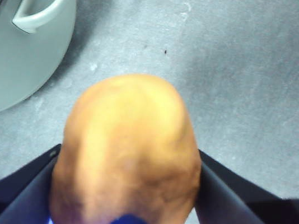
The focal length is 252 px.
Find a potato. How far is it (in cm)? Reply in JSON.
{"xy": [128, 153], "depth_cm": 8.1}
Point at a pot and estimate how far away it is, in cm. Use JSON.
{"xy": [3, 41], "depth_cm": 19.5}
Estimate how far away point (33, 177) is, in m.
0.092
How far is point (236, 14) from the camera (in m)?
0.285
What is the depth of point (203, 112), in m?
0.280
